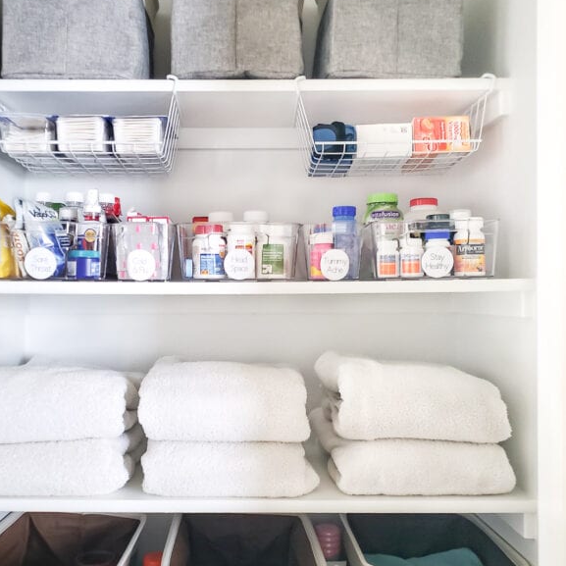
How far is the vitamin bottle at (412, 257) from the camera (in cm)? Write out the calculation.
Opposite edges: (409, 235), (409, 278)
Real size ≈ 8.5 cm
Size in pixels = 278 - 235 = 43 px
Focal length ≈ 530 px
Depth = focal length * real size / size in pixels = 530 * 8.5 / 43 = 104.8 cm
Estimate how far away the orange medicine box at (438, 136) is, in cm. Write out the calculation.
Opposite edges: (412, 136), (470, 136)
Real size ≈ 11.7 cm
Size in pixels = 470 - 412 = 58 px
Depth = focal length * real size / size in pixels = 530 * 11.7 / 58 = 106.9 cm
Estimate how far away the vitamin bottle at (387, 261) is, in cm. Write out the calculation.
Opposite edges: (387, 238), (387, 279)
Real size ≈ 8.1 cm
Size in pixels = 279 - 238 = 41 px
Depth = focal length * real size / size in pixels = 530 * 8.1 / 41 = 104.7 cm
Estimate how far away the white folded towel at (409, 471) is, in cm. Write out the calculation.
Opposite edges: (327, 467), (512, 467)
Real size ≈ 34.7 cm
Size in pixels = 512 - 327 = 185 px
Depth = focal length * real size / size in pixels = 530 * 34.7 / 185 = 99.4 cm
